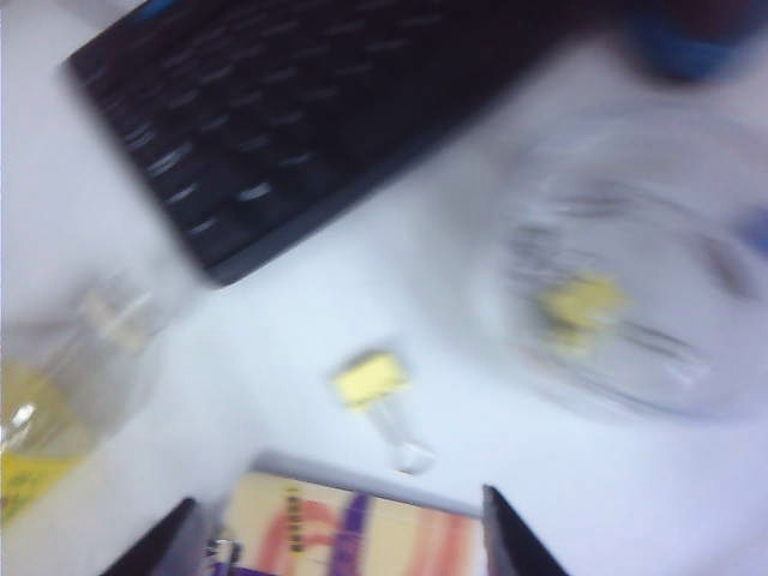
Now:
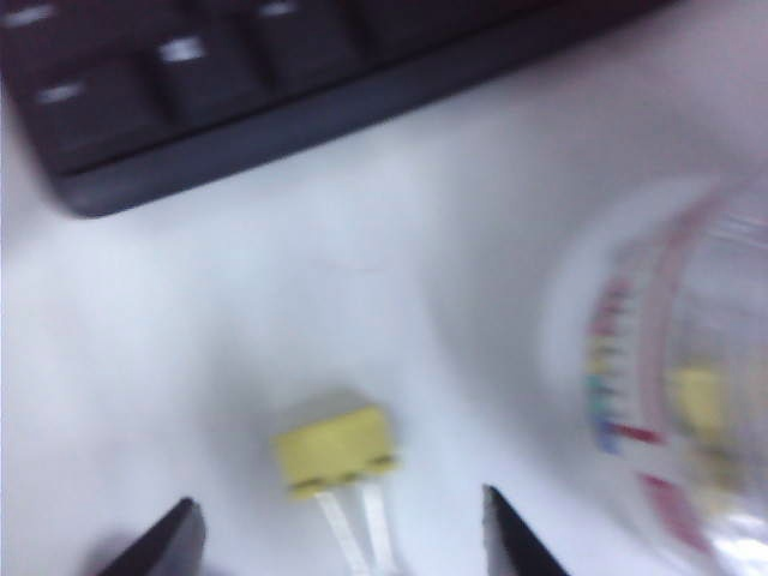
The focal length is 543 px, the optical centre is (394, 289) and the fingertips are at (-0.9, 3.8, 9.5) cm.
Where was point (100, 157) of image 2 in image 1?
[226, 253]
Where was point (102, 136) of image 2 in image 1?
[226, 242]
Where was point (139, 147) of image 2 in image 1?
[244, 244]
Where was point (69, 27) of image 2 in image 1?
[202, 193]
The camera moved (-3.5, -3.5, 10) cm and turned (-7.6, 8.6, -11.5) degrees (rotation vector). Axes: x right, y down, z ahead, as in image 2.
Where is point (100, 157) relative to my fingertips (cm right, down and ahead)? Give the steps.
Same point in image 1: (226, 253)
Lens distortion: small
With the camera's turn undone = (226, 253) rotated by (7.6, -8.6, 11.5) degrees = (146, 131)
Parallax in x = 146 - 100 = 46 px
Pixels from centre = 146 - 394 = -248 px
Depth = (focal length * move right - pixels from centre * move ahead) / parallax = (543 * (-3.5) - (-248) * 10) / 46 = (-1900.5 - (-2480)) / 46 = 579.5 / 46 = 12.6 cm
Right of the camera = (x - centre x) * depth / focal length = (100 - 394) * 12.6 / 543 = -6.8 cm
Down from the camera = (y - centre y) * depth / focal length = (157 - 289) * 12.6 / 543 = -3.1 cm
Offset = (right, down, depth) - fingertips = (-6.8, -3.1, 12.6) - (-0.9, 3.8, 9.5) = (-5.9, -6.9, 3.1) cm
Would the fingertips close on that exact spot? no
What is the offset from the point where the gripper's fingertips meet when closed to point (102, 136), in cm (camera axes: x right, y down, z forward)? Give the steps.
Same point in image 1: (226, 242)
Lens distortion: small
With the camera's turn undone = (226, 242) rotated by (7.6, -8.6, 11.5) degrees = (148, 119)
Parallax in x = 148 - 102 = 46 px
Pixels from centre = 148 - 394 = -246 px
Depth = (focal length * move right - pixels from centre * move ahead) / parallax = (543 * (-3.5) - (-246) * 10) / 46 = (-1900.5 - (-2460)) / 46 = 559.5 / 46 = 12.2 cm
Right of the camera = (x - centre x) * depth / focal length = (102 - 394) * 12.2 / 543 = -6.6 cm
Down from the camera = (y - centre y) * depth / focal length = (136 - 289) * 12.2 / 543 = -3.4 cm
Offset = (right, down, depth) - fingertips = (-6.6, -3.4, 12.2) - (-0.9, 3.8, 9.5) = (-5.7, -7.2, 2.7) cm
Would the fingertips close on that exact spot? no
